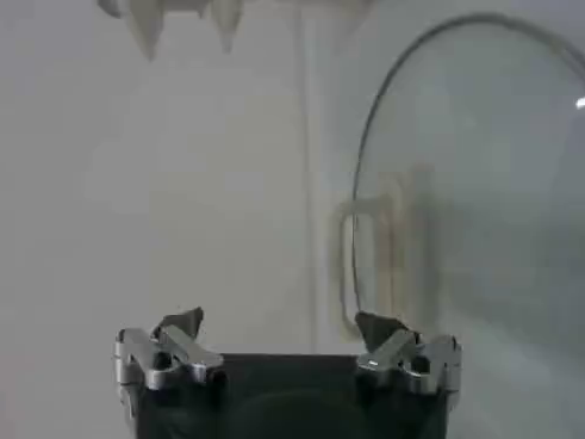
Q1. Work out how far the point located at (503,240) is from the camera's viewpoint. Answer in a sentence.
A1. The camera is separated from the point located at (503,240) by 219 mm.

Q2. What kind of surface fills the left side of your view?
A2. A plain off-white surface

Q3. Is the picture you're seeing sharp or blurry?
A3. Somewhat blurry

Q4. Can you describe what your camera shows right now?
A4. My open gripper is in front of a pale, off-white surface, with a light-coloured handle and a curved, thin grey rim around a glassy-looking panel on the right.

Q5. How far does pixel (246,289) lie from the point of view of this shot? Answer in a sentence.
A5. The depth of pixel (246,289) is 606 mm.

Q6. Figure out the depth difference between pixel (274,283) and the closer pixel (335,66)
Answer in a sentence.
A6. Behind pixel (335,66), at a greater camera distance, sits pixel (274,283), by 166 mm.

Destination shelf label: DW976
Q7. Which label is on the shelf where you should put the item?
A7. The item should go on the shelf labelled DW976.

